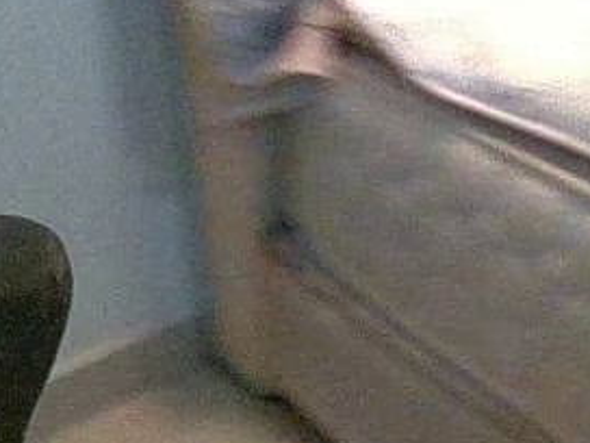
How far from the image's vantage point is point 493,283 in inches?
26.99

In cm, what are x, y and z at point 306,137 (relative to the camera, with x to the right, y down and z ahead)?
(1.1, -7.9, 83.7)

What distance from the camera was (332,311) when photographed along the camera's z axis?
0.892 metres

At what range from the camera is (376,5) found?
72.5 centimetres

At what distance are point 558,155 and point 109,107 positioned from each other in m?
0.500

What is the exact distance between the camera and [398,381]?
84.0 cm

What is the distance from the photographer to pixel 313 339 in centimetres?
94.0

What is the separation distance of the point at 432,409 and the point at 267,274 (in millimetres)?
244

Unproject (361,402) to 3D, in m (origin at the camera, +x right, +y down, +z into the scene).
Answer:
(0.066, 0.182, 0.905)

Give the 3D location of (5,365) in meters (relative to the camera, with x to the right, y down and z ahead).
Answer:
(-0.027, 0.014, 0.083)

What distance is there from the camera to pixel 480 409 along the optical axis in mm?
752

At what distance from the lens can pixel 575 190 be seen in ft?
1.962

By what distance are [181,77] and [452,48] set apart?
35.7cm

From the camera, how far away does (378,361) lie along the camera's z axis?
0.854 m

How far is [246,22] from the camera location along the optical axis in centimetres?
76.3
